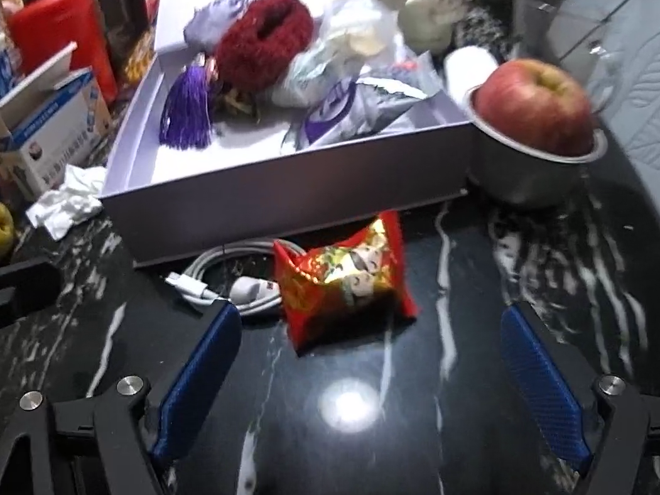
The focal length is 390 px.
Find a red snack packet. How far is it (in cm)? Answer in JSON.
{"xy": [344, 277], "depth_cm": 17.0}
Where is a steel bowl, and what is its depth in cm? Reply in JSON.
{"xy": [522, 176], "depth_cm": 21.5}
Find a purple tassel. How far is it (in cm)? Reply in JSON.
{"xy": [188, 110], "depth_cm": 29.1}
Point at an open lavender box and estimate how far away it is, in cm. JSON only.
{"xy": [284, 190], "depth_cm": 20.7}
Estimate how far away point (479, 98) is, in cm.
22.8
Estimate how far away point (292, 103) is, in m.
0.305
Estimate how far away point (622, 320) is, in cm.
18.1
